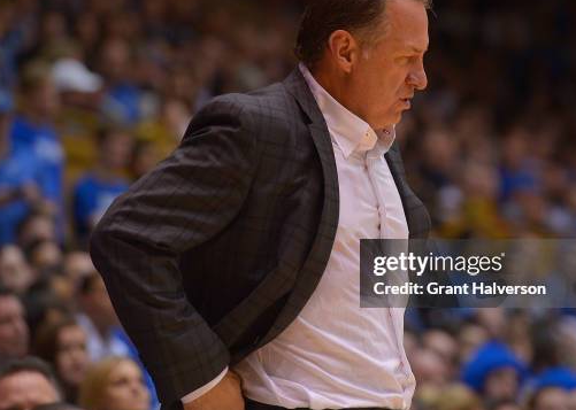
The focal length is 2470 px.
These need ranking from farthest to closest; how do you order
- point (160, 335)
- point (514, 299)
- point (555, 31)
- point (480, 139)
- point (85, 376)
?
point (555, 31) → point (480, 139) → point (85, 376) → point (514, 299) → point (160, 335)

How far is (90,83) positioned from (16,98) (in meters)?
0.81

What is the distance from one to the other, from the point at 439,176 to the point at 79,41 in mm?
2924

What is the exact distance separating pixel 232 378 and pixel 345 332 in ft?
0.71

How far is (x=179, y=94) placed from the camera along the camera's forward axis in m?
15.2

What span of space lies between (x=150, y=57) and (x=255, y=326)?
40.1 feet

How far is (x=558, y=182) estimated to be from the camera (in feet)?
60.2

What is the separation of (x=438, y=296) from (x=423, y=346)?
6.28 meters

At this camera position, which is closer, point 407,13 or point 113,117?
point 407,13

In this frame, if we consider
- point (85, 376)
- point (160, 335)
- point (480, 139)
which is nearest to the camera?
point (160, 335)

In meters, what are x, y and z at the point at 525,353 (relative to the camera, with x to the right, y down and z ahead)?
(1.15, 0.72, 11.93)

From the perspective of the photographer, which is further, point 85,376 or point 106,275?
point 85,376

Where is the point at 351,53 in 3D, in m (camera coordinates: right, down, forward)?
(0.11, -0.26, 4.30)

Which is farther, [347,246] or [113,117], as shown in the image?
[113,117]

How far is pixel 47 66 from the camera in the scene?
1392cm

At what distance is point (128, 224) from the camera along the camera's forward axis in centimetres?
394

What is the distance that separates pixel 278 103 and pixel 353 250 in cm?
28

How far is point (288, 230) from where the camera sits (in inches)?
161

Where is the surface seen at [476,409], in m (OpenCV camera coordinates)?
(0.75, 0.82, 9.85)

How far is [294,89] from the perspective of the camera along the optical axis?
4385mm

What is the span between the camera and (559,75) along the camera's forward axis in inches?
907

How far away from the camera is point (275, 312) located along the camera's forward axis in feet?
13.5

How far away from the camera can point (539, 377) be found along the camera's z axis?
11353mm
